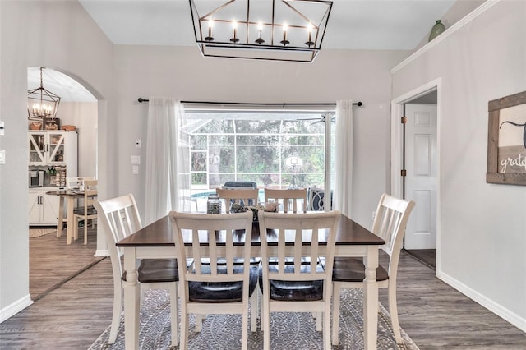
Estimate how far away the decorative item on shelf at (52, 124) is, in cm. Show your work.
Opposite edges: (43, 123), (60, 123)
True size: about 33.2 cm
Size in pixels = 60 - 43 = 17 px
Focal length: about 280 px
Distance = focal length * true size / size in pixels = 280 * 33.2 / 17 = 546.8 cm
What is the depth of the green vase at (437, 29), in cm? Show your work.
Opposite edges: (428, 40), (445, 27)
True size: about 24.7 cm
Size in pixels = sqrt((445 - 428)^2 + (40 - 27)^2) = 21 px
Distance = focal length * true size / size in pixels = 280 * 24.7 / 21 = 329.3 cm
